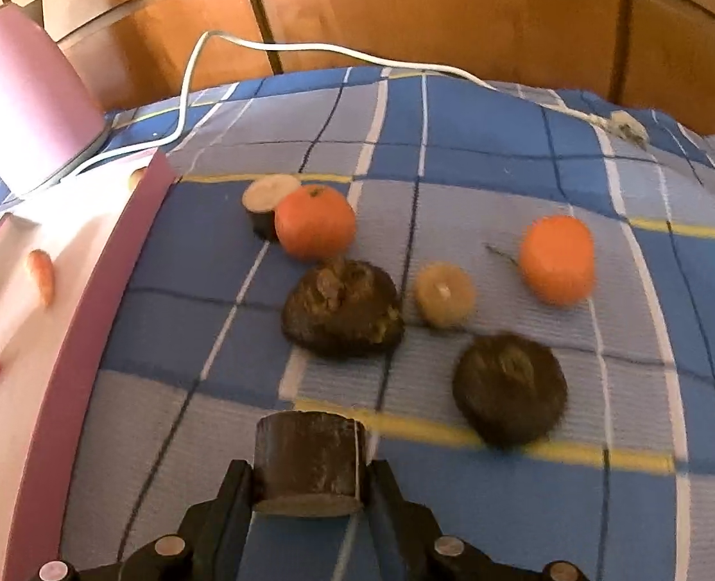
Operator: Would you say the dark brown cut cylinder-shaped chunk at <309, 463> lies more than 2 inches from where the camera is? Answer in JSON.
Robot: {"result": true}
Operator: Would you say the round orange tangerine at <315, 221> lies more than 3 inches from where the camera is? Answer in JSON.
Robot: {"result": true}
Operator: Would you say the small tan round fruit at <445, 294> lies more than 14 inches from where the camera is? Answer in JSON.
Robot: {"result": false}
Operator: Would you say the lumpy dark brown fruit at <344, 309> lies more than 10 inches from where the camera is? Answer in JSON.
Robot: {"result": false}
Operator: Would you say the point at <232, 302> lies more than 13 inches from where the camera is? Answer in JSON.
Robot: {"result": false}
Operator: Would you say the point at <232, 438> lies more than 2.7 inches from where the camera is? Answer in JSON.
Robot: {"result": true}
Operator: Tell which is farther away: the point at <559, 527> or the point at <395, 197>. Answer in JSON.
Robot: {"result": "point at <395, 197>"}
